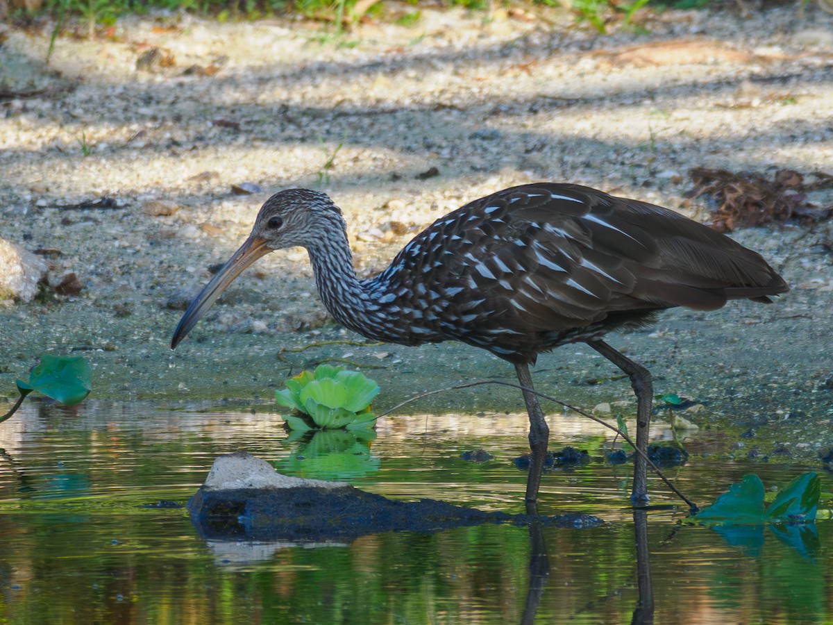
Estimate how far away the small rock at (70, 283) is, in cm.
1750.0
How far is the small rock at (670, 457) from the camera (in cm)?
1200.8
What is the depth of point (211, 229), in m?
19.05
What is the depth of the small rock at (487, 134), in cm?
2191.4
